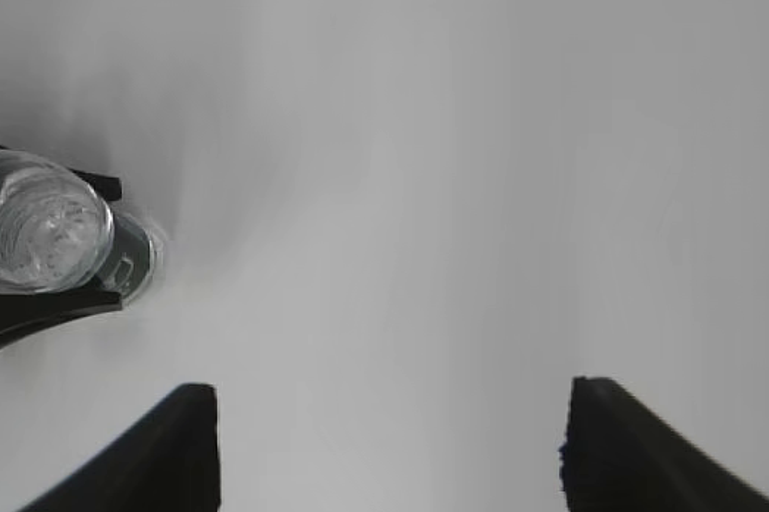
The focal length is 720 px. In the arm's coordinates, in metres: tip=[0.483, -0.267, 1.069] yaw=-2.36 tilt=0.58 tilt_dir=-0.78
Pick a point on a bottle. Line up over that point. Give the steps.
Bottle: pixel (35, 231)
Where the gripper would land: (391, 406)
Error right in the picture ≈ -0.149 m
Error up in the picture ≈ 0.077 m
Picture right, in the arm's axes = (cos(yaw), sin(yaw)) = (cos(-2.36), sin(-2.36)) = (-0.710, -0.704)
Picture up, in the arm's axes = (-sin(yaw), cos(yaw)) = (0.704, -0.710)
Move = error right × picture right + error up × picture up = -0.149 × (-0.710, -0.704) + 0.077 × (0.704, -0.710) = (0.160, 0.050) m
Goal = tip + move = (0.483, -0.267) + (0.160, 0.050) = (0.643, -0.217) m
Length of the move = √(0.160² + 0.050²) = 0.168 m
Lined up to begin with (within 0.02 m)? 0.168 ≥ 0.02, so no
